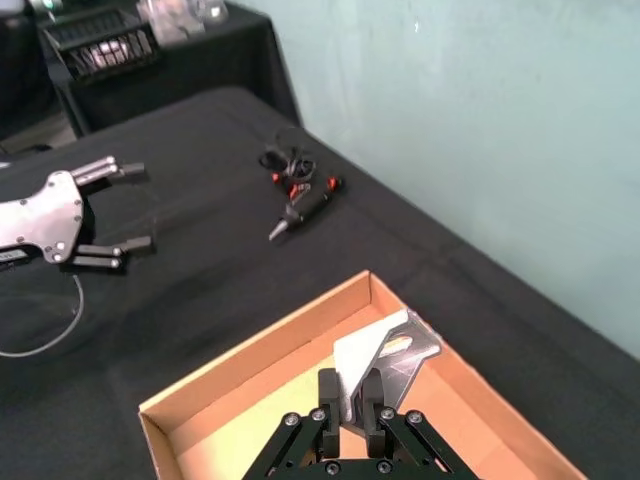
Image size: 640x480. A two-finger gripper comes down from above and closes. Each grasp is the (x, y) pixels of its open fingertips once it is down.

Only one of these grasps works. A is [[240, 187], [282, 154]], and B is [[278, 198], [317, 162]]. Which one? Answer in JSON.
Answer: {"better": "B", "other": "off_balance"}

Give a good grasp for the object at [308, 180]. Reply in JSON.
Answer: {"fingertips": [[274, 197], [319, 162]]}

